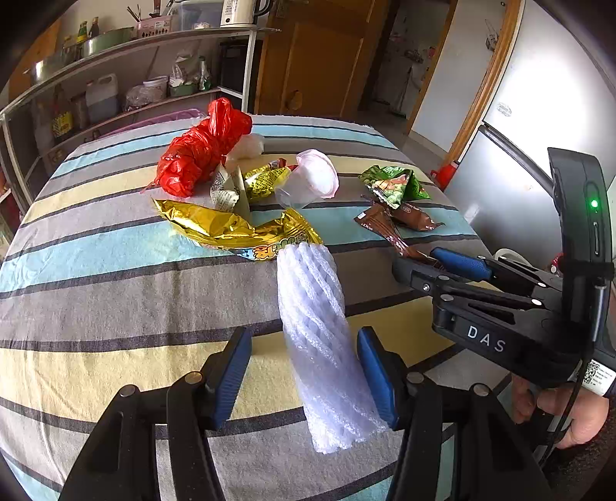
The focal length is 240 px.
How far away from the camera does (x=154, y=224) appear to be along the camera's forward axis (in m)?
0.160

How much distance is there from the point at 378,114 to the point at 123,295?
3331mm

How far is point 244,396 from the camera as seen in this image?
0.106 metres

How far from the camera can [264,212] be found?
0.619 feet

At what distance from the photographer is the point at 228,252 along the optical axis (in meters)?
0.157

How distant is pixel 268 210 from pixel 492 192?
77.4 cm

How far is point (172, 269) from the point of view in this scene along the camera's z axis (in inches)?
5.53

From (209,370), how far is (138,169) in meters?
0.247

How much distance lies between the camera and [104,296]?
11.7cm

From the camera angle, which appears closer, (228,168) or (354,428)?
(354,428)

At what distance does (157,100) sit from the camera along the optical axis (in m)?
0.719

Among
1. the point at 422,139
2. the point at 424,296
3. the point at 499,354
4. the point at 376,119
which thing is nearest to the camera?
the point at 499,354

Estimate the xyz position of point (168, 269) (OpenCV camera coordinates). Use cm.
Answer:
(-9.2, 0.0, 14.0)

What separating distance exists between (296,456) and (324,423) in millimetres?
32

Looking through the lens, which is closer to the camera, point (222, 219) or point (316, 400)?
point (316, 400)

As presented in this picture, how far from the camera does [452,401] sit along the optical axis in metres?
0.062

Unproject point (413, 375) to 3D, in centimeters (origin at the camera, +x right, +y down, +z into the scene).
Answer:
(4.0, 3.9, 7.5)
